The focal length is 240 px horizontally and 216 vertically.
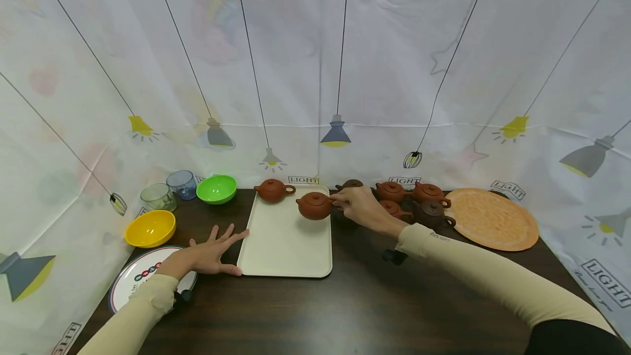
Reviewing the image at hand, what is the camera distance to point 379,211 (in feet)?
1.497

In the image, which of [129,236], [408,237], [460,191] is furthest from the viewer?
[460,191]

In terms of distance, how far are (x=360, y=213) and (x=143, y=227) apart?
1.838 ft

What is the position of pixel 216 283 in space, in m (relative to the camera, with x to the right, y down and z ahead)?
(-0.204, 0.260, 0.544)

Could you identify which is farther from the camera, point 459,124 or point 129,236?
point 129,236

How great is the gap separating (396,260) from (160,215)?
59.5 centimetres

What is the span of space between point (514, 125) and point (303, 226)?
21.44 inches

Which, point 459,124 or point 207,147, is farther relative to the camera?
point 207,147

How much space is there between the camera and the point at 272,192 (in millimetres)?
696

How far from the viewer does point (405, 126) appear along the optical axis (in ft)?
1.829

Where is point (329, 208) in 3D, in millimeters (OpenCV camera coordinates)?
(53, 78, 560)

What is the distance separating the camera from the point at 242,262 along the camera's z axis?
562mm

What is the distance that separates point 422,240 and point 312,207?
0.244 metres

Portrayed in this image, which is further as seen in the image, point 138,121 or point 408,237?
point 138,121

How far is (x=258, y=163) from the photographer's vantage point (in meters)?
0.694

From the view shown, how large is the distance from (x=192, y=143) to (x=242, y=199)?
222 millimetres

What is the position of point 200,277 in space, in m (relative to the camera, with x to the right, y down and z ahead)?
(-0.244, 0.253, 0.557)

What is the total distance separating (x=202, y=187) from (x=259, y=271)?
346 millimetres

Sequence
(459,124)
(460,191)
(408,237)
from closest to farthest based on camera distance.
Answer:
(408,237) → (459,124) → (460,191)

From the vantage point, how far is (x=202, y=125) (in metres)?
0.610

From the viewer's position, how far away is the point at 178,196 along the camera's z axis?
76.5 centimetres

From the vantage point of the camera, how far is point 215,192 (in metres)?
0.733

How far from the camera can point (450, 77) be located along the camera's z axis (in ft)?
1.551
